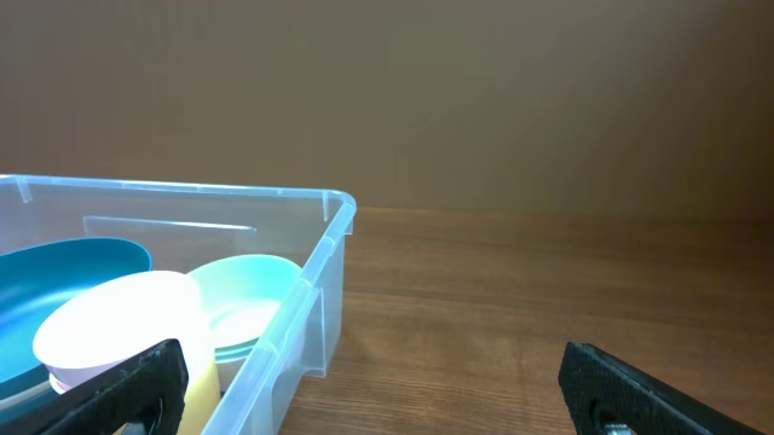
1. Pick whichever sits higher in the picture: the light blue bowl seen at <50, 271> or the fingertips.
the light blue bowl seen at <50, 271>
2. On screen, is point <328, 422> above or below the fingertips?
below
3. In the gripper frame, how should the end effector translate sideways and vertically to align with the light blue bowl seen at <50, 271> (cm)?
left by 32.4 cm / down by 13.3 cm
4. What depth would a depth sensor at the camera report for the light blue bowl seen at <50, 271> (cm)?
approx. 37.5 cm
